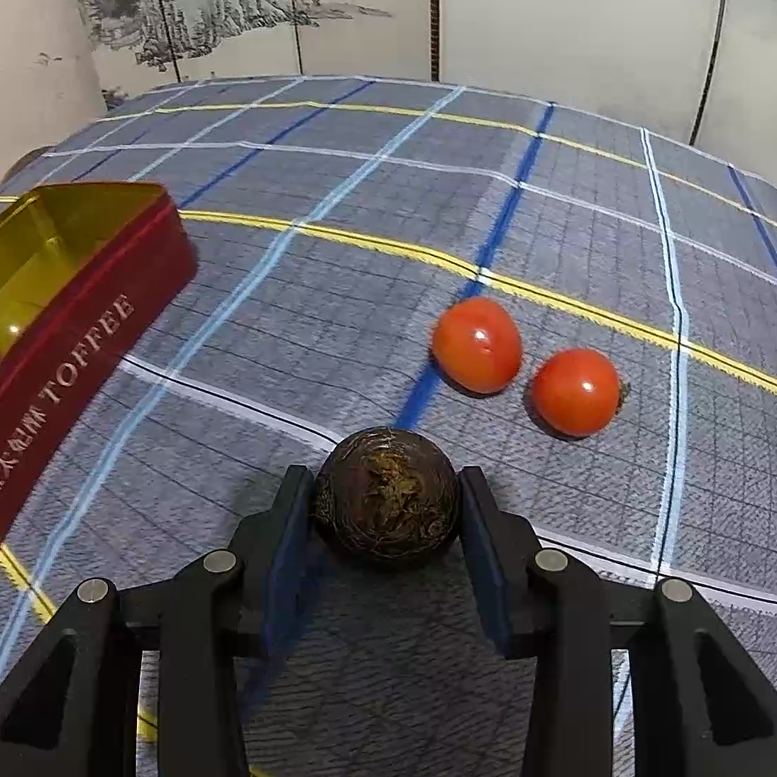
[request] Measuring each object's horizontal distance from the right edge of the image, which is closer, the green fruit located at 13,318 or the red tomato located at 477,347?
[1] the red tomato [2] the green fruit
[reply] 1
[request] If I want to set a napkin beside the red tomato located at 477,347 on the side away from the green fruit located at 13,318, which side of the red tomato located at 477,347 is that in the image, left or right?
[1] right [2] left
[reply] 1
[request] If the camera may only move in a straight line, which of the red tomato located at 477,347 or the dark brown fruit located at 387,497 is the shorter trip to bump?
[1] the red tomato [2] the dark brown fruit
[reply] 2
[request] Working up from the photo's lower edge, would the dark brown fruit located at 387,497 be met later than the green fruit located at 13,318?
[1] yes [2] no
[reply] 2
